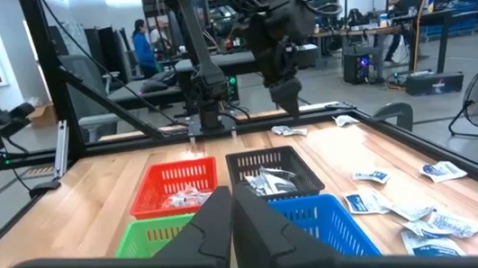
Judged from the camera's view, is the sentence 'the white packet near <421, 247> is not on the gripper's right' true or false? false
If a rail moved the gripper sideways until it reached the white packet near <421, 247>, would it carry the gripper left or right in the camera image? right
